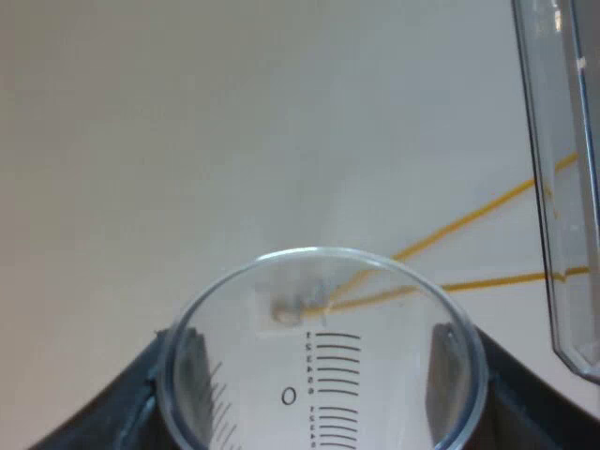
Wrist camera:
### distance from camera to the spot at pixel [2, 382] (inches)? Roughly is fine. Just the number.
28

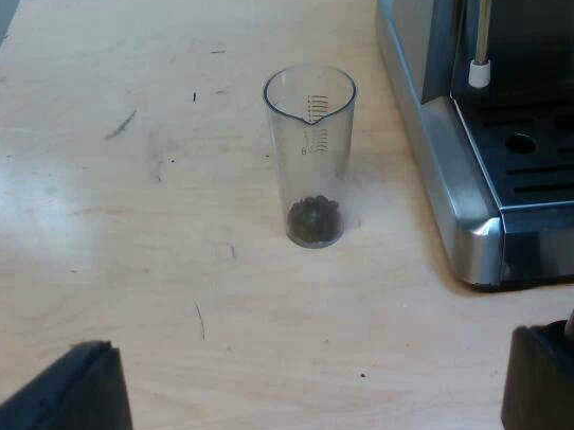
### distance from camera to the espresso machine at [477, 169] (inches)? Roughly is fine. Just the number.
15

